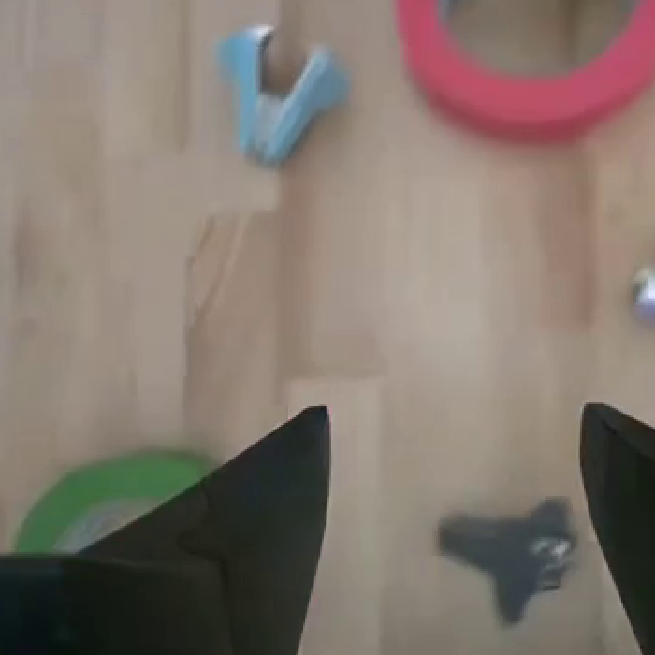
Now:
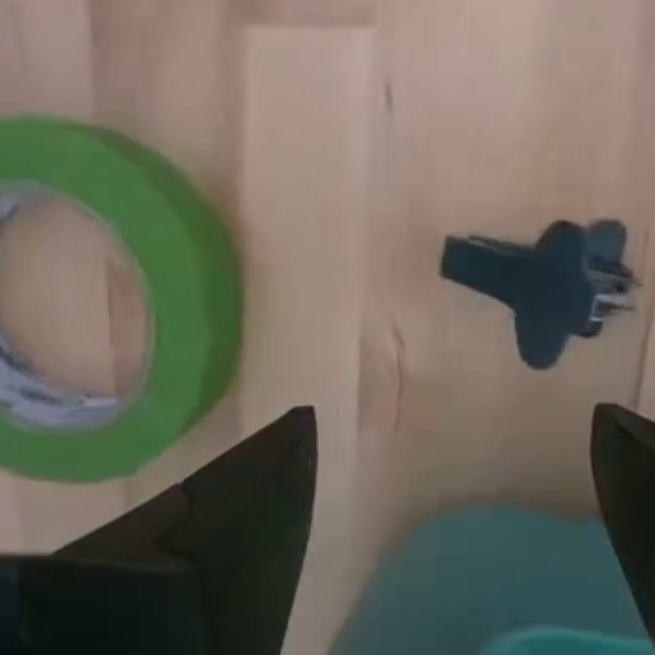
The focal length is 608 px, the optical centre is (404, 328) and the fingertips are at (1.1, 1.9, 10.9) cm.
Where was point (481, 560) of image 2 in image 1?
out of view
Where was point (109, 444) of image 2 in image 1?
out of view
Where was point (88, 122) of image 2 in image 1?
[179, 449]
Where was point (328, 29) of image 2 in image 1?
[349, 380]
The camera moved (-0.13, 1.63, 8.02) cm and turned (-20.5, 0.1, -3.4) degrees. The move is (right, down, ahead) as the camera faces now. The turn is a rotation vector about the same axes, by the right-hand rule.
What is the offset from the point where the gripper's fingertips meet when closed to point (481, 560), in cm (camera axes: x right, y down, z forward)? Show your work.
Same point in image 1: out of view, so can't triangulate
Depth by eye ≈ 18.6 cm
Right of the camera = (x − centre x) × depth / focal length = (481 − 404) × 18.6 / 608 = 2.4 cm
Down from the camera = (y − centre y) × depth / focal length = (560 − 328) × 18.6 / 608 = 7.1 cm
From the fingertips = (right, down, depth) − fingertips = (2.4, 7.1, 18.6) − (1.1, 1.9, 10.9) = (1.3, 5.2, 7.7) cm
Would the fingertips close on that exact spot? no
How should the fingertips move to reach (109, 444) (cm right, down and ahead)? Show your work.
Same point in image 1: out of view, so can't triangulate
Depth by eye ≈ 21.2 cm
Right of the camera = (x − centre x) × depth / focal length = (109 − 404) × 21.2 / 608 = -10.3 cm
Down from the camera = (y − centre y) × depth / focal length = (444 − 328) × 21.2 / 608 = 4.0 cm
From the fingertips = (right, down, depth) − fingertips = (-10.3, 4.0, 21.2) − (1.1, 1.9, 10.9) = (-11.4, 2.1, 10.3) cm
Would the fingertips close on that exact spot? no
